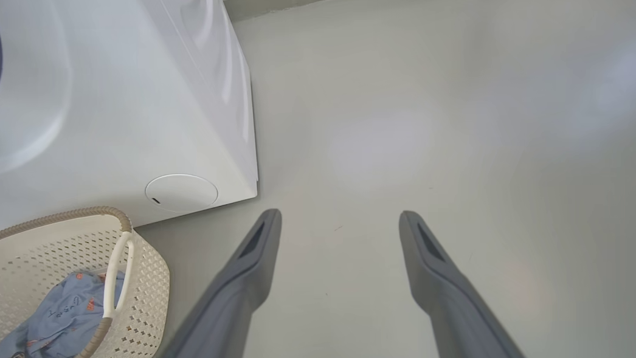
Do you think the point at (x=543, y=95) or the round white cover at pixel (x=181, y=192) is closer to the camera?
the round white cover at pixel (x=181, y=192)
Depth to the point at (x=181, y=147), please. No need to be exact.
41 centimeters
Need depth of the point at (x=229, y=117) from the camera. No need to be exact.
47 centimeters
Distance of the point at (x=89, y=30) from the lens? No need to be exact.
27 centimeters
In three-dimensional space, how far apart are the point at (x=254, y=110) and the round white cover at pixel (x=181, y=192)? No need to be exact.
28 centimeters
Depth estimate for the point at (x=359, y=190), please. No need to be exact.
53 centimeters
